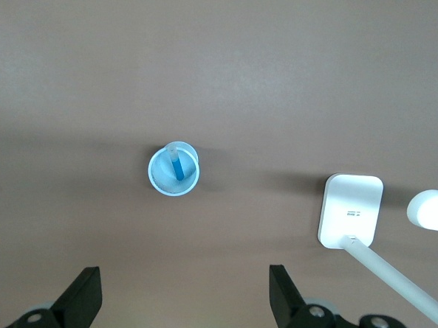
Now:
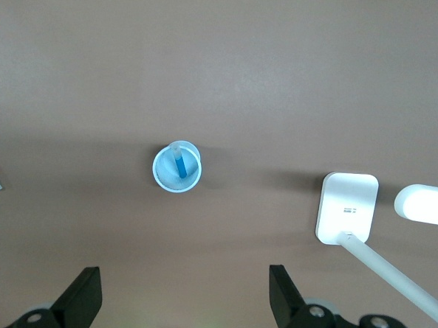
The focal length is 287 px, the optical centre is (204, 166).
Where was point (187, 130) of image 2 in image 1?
[185, 130]
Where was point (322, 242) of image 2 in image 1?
[324, 246]
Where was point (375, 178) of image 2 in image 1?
[380, 180]
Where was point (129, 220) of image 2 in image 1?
[125, 224]
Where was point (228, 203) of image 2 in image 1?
[227, 206]
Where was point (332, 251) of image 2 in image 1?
[335, 255]
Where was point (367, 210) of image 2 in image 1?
[371, 213]
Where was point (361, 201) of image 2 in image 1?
[365, 204]
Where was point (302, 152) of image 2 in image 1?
[304, 153]
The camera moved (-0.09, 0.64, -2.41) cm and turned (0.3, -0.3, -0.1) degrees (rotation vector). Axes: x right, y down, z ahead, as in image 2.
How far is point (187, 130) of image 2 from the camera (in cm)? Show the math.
Same point in image 1: (185, 130)
Lens distortion: small
Corrected for the turn = (185, 130) rotated by (-0.3, 0.3, 0.1) degrees = (187, 132)
Parallax in y = 132 − 130 = 2 px, too small to triangulate
Estimated depth ≈ 60.3 cm
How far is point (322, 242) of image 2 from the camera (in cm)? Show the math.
Same point in image 1: (324, 246)
Lens distortion: small
Corrected for the turn = (324, 246) rotated by (-0.3, 0.3, 0.1) degrees = (326, 248)
Parallax in y = 248 − 242 = 6 px, too small to triangulate
Estimated depth ≈ 63.7 cm
